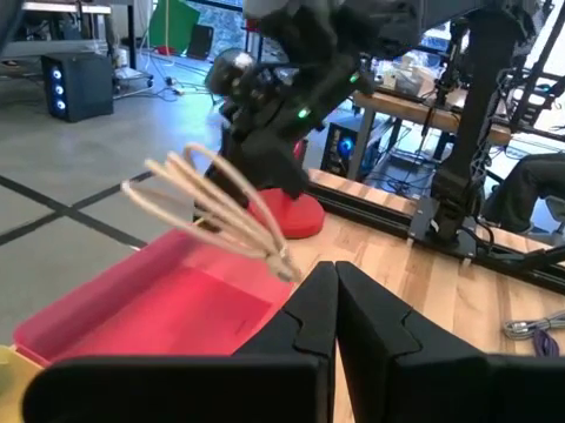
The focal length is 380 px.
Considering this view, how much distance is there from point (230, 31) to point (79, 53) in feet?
7.692

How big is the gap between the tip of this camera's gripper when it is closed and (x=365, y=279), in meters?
0.018

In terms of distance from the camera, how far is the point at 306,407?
0.118 ft

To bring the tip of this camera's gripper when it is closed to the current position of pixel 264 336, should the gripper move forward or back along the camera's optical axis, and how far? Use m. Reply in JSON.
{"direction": "back", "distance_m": 0.044}

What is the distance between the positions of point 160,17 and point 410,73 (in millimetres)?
4224

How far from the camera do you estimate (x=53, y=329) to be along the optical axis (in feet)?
1.294

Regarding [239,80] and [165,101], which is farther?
[165,101]

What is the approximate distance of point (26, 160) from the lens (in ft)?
8.519

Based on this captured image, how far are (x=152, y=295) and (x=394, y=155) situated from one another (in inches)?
109.02

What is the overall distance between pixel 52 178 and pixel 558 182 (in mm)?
2985

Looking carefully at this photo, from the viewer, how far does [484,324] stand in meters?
0.550

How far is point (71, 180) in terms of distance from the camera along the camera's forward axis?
245.2 centimetres

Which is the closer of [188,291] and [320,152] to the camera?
[188,291]

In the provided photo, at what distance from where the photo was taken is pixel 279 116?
36.6 centimetres

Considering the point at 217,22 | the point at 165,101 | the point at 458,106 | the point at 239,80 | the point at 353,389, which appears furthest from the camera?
the point at 217,22

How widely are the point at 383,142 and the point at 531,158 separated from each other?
1.120 meters

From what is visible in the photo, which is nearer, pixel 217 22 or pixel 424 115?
pixel 424 115

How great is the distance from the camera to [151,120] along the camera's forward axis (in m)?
3.614

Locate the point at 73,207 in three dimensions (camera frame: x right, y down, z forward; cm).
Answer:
(-117.8, -2.2, 220.5)

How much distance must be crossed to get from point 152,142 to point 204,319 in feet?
9.653

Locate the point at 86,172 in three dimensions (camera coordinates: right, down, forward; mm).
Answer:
(-1290, -259, 2573)

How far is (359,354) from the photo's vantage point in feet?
0.251

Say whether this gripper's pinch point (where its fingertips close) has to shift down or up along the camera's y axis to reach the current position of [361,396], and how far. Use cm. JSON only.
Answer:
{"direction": "down", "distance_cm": 1.7}

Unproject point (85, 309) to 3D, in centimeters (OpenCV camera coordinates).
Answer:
(-21.7, 10.9, 42.8)

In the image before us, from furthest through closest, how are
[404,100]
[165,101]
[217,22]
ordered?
[217,22] → [165,101] → [404,100]

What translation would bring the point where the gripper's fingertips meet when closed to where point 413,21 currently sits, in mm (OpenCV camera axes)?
(115, -210, 265)

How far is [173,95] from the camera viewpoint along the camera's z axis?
4.357 m
